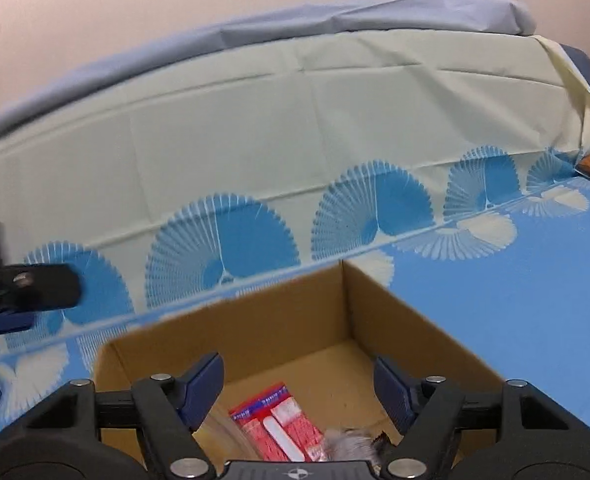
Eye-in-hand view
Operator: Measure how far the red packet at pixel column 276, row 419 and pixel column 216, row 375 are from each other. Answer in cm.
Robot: 22.1 centimeters
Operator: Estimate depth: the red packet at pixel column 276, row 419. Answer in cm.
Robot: 30.6 centimeters
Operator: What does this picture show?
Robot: A robot gripper is positioned over an open cardboard box holding a red packet and other items, with blue and white patterned fabric around it.
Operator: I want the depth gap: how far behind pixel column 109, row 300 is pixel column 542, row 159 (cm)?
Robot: 21.6 centimeters
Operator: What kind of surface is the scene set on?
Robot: It is set on blue fabric with a white fan-shaped pattern.
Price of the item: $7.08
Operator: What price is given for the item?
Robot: $7.08
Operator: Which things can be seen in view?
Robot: Gripper, cardboard box, red packet, patterned fabric
